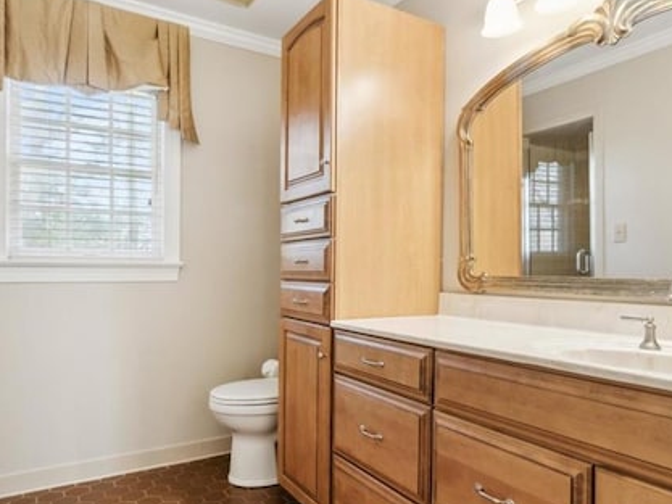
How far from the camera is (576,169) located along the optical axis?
1734mm

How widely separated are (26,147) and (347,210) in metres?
1.67

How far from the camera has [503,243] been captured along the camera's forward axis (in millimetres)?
1962

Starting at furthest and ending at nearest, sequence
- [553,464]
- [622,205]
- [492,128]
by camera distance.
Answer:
[492,128] → [622,205] → [553,464]

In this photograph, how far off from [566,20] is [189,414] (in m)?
2.58

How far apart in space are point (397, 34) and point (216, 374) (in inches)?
79.6

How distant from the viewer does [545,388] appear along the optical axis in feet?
3.52

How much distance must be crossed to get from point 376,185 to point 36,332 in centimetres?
181

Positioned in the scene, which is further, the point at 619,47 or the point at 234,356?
the point at 234,356

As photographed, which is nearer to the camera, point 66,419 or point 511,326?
point 511,326

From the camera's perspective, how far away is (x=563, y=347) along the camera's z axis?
1.33 meters

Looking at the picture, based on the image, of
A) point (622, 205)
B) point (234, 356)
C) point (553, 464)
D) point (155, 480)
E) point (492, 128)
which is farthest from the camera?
point (234, 356)

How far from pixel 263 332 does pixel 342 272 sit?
126 centimetres

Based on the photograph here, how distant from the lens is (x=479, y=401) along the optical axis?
4.04ft

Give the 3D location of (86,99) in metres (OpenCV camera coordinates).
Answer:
(-1.30, -0.79, 2.54)

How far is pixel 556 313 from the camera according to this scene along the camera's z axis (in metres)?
1.71

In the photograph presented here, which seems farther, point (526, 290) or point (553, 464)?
point (526, 290)

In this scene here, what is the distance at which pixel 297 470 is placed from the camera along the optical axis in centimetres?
201

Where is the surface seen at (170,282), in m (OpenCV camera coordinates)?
(-0.93, 0.18, 2.67)

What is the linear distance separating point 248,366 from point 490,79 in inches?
79.6

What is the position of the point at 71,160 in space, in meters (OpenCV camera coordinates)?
(-1.35, -0.47, 2.49)

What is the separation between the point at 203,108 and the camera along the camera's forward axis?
2.82 meters

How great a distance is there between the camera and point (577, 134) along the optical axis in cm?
175
